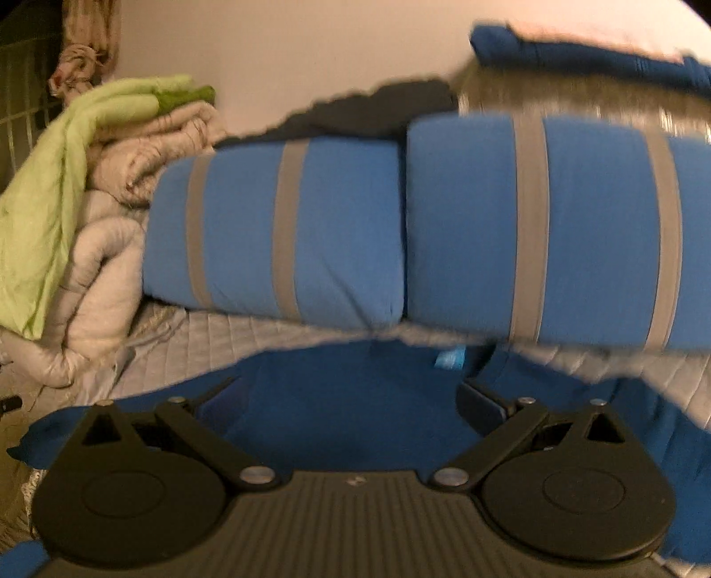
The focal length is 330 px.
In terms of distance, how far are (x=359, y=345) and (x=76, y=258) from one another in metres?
0.565

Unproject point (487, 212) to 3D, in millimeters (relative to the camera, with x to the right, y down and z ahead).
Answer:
(170, -117, 397)

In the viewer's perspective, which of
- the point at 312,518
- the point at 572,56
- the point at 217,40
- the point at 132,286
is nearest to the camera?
the point at 312,518

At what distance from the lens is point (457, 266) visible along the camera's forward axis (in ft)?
1.418

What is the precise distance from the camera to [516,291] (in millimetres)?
401

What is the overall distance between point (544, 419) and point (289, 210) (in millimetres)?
489

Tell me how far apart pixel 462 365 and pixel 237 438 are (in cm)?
28.6

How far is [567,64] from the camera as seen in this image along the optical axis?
1.037ft

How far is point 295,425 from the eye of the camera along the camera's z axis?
0.350 m

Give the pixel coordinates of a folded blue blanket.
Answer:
(577, 54)

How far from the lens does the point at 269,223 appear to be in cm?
51.8

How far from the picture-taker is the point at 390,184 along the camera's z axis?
478 millimetres

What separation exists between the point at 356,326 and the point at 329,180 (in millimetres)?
230

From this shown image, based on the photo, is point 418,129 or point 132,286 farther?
point 132,286

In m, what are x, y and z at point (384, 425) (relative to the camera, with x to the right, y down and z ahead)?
(0.030, 0.131, 0.340)

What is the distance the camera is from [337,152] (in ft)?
1.586

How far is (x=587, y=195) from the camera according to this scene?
330 millimetres

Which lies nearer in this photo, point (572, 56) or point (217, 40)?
point (572, 56)

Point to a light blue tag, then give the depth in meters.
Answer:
(449, 359), 0.407 meters
